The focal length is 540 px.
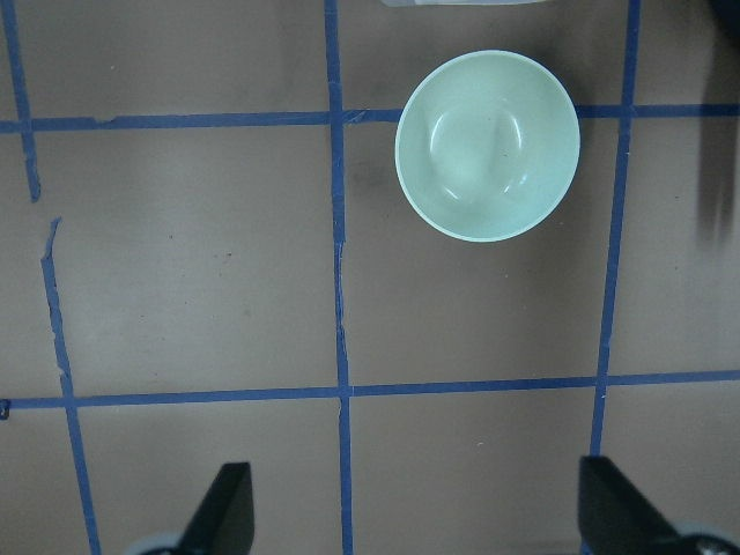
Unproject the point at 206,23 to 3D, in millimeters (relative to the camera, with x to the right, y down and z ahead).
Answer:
(-128, -196, 414)

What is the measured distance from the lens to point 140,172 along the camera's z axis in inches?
17.27

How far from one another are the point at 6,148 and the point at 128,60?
12.4cm

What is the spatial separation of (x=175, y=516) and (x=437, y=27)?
500 millimetres

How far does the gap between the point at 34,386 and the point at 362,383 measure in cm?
29.4

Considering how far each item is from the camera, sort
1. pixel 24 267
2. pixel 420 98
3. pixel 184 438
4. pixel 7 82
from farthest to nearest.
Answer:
pixel 184 438 > pixel 24 267 > pixel 7 82 > pixel 420 98

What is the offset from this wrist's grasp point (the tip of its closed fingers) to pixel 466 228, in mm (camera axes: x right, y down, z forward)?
(61, -96, 256)

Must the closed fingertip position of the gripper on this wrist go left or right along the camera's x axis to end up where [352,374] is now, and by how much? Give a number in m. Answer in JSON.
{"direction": "left", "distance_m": 0.030}

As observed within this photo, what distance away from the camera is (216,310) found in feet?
1.54

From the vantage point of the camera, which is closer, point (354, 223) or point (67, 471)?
point (354, 223)

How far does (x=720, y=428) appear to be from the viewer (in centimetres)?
51.8

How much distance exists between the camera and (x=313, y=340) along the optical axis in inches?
18.89

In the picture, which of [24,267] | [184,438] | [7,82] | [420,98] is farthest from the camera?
[184,438]

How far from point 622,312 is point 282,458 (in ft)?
1.12

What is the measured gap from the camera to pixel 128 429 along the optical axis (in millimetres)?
494

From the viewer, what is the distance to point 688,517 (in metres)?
0.54

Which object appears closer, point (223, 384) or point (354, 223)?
point (354, 223)

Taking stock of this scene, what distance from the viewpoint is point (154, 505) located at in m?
0.51

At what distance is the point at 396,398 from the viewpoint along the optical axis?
0.50m

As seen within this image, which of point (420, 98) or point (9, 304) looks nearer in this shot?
point (420, 98)

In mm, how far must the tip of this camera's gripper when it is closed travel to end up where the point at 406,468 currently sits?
377

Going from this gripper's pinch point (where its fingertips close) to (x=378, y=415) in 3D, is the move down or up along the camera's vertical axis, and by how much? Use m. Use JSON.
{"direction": "down", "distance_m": 0.071}

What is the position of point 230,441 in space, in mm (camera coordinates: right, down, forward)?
(-132, 152, 500)

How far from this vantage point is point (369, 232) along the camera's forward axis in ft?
1.50

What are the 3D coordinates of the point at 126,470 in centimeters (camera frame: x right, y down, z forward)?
(-23.1, 18.1, 50.4)

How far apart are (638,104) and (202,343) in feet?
1.38

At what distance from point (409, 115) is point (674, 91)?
0.23m
